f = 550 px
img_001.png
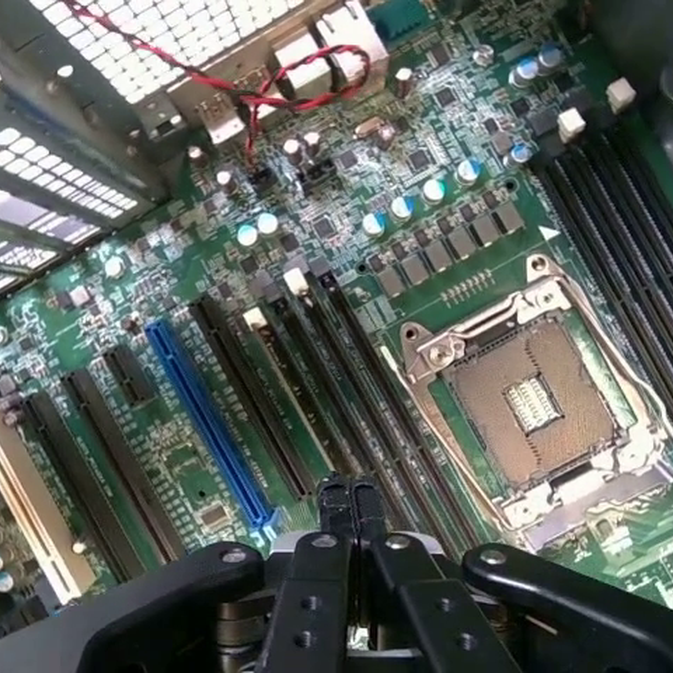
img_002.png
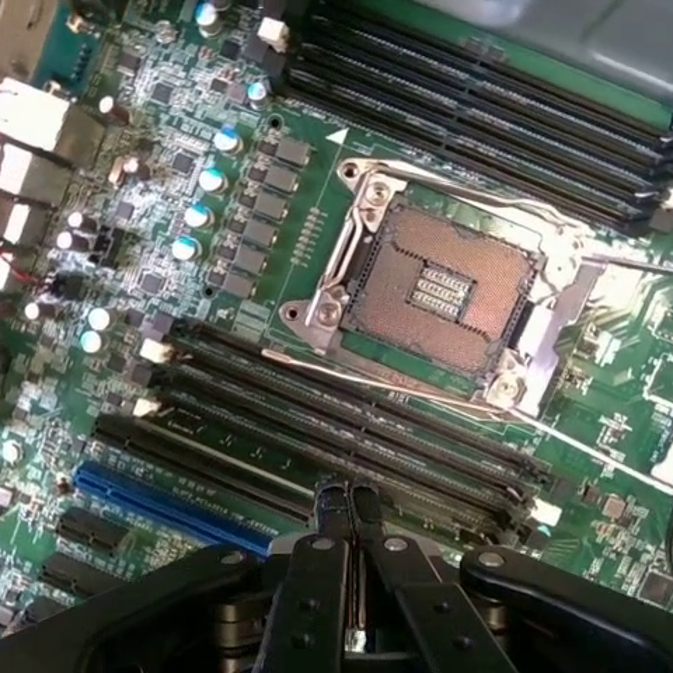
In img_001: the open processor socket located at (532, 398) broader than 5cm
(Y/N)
Y.
